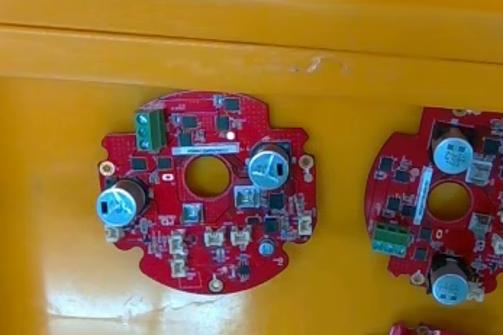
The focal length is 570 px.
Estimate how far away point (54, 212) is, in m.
0.26
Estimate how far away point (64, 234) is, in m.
0.26
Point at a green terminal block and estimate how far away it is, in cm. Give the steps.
Position in the image: (150, 131)
Endpoints: (148, 112), (152, 151)
Span in the image = sqrt((152 - 148)**2 + (151 - 112)**2) = 39 px
Real span ~ 1.6 cm
Depth = focal length * real span / span in the image = 570 * 1.6 / 39 = 23.4 cm
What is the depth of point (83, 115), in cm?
23.9
